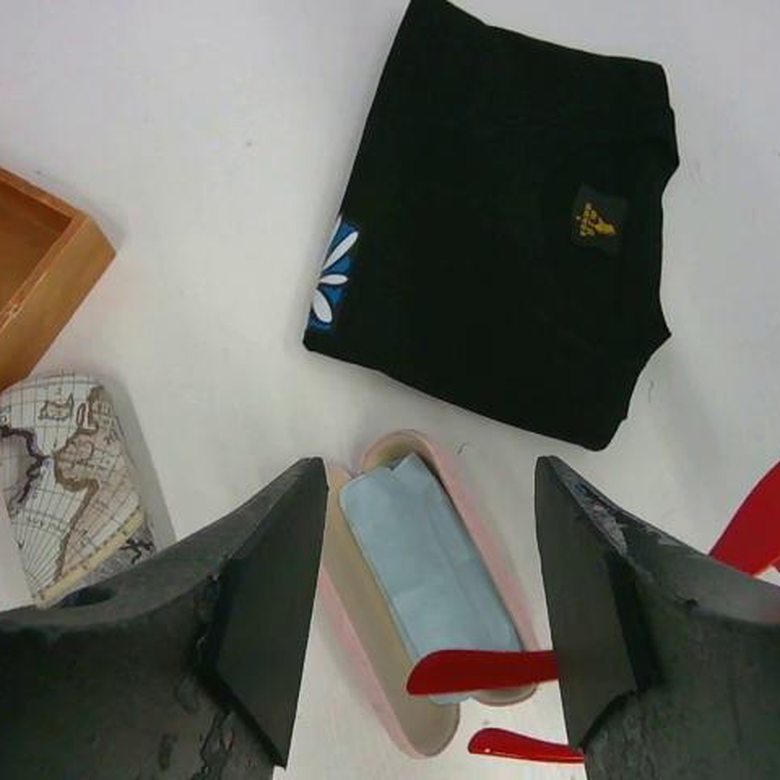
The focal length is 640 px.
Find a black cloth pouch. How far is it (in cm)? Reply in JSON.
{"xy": [509, 228], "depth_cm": 41.3}
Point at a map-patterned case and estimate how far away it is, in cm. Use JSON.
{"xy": [72, 478], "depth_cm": 32.1}
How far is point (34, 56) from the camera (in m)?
0.414
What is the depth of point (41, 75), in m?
0.411
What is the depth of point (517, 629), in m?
0.326
